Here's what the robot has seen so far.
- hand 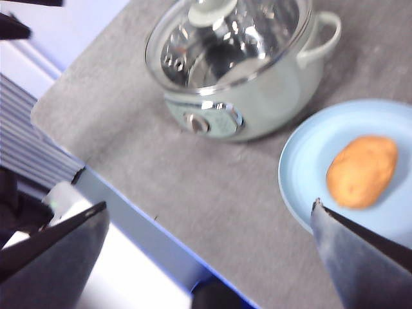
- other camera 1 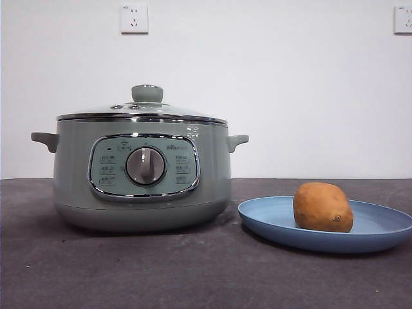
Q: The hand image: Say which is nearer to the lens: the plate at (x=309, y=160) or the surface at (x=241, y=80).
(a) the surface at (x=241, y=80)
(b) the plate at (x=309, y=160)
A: (a)
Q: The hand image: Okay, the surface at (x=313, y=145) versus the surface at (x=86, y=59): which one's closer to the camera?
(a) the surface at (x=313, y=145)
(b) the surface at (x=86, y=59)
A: (a)
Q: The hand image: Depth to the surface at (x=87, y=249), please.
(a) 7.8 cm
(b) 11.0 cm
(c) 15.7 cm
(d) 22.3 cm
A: (b)
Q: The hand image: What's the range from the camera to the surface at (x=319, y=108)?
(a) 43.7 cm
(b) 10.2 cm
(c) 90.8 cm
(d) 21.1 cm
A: (a)
